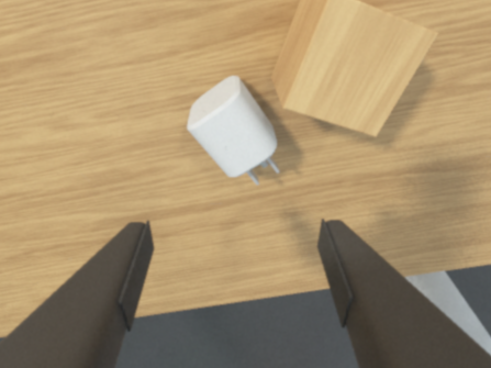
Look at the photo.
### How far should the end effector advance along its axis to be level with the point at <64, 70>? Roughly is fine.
9 cm

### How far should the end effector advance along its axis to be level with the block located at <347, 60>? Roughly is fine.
5 cm

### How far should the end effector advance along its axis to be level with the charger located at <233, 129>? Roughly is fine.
6 cm

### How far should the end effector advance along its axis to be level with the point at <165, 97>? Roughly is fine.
10 cm

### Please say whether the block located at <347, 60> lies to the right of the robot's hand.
yes

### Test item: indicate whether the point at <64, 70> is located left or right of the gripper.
left

